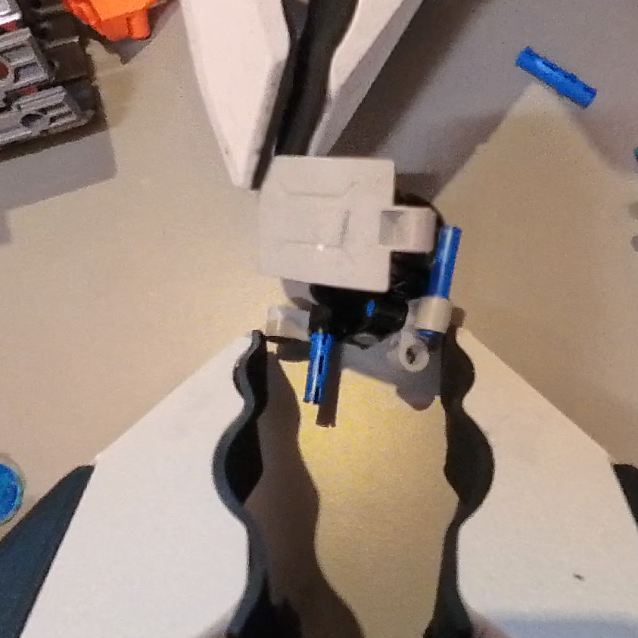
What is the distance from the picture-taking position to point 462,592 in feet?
0.222

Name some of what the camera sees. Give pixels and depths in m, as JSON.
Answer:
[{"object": "curved grey panel", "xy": [326, 223], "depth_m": 0.122}]

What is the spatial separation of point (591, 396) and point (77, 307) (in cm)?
13.7

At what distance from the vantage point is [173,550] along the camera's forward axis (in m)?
0.076

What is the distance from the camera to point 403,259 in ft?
0.439

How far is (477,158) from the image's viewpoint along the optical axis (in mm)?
174

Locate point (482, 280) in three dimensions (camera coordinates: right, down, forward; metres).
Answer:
(0.044, -0.009, 0.161)

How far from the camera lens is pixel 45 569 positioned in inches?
2.93

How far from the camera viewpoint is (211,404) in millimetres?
106

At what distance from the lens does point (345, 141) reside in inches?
7.13

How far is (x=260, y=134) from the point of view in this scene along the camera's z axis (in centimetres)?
12.5

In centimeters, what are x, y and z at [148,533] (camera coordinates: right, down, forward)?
(-2.2, 2.9, 7.9)
